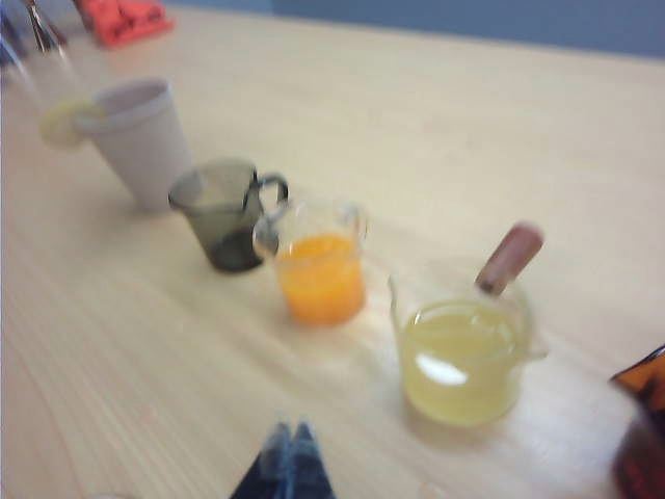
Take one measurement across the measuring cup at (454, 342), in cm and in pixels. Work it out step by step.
Physical size ~ 7.2 cm
Edge pixels: (399, 352), (534, 329)
Size in pixels = sqrt((534 - 399)**2 + (352 - 329)**2) = 137 px
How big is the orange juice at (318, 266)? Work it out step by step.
Physical size ~ 5.5 cm
Edge pixels: (312, 236), (330, 323)
Size in pixels = sqrt((330 - 312)**2 + (323 - 236)**2) = 89 px
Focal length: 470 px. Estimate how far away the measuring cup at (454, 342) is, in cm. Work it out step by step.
Distance from the camera = focal length * physical size / size in pixels = 470 * 7.2 / 137 = 24.7 cm
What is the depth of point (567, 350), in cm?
24.5
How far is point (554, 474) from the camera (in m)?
0.202
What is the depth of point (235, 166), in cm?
33.2
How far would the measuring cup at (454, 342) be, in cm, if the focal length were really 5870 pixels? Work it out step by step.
Distance from the camera = focal length * physical size / size in pixels = 5870 * 7.2 / 137 = 308.5 cm
